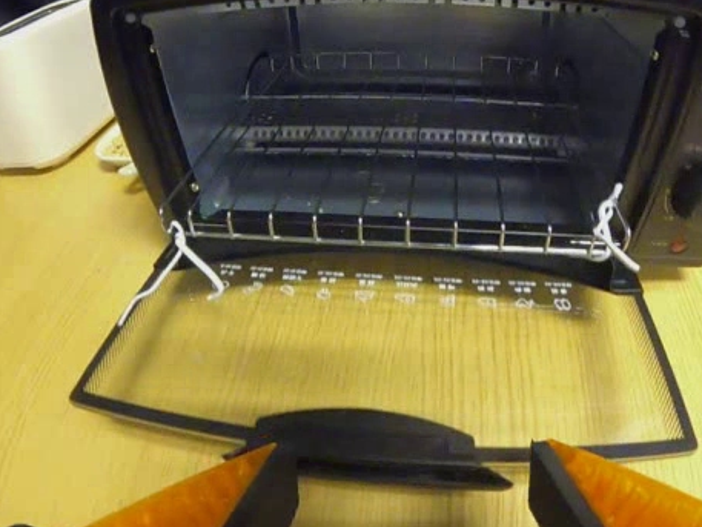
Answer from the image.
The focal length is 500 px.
Between the white appliance at (31, 83) and the spot at pixel (638, 139), the one lying at greater depth is the white appliance at (31, 83).
The estimated depth of the spot at pixel (684, 354) from the camera is 0.229 m.
The range from the camera to the door handle at (377, 443) is 0.181 m.
The distance between the lens and the spot at pixel (254, 478) is 0.127 m.
The spot at pixel (684, 354) lies at a distance from the spot at pixel (374, 404) of about 0.172 m.
The distance separating the white appliance at (31, 83) and the door handle at (377, 443) is roughly 0.431 m.
From the lens, the spot at pixel (524, 392) is about 0.228 m away.
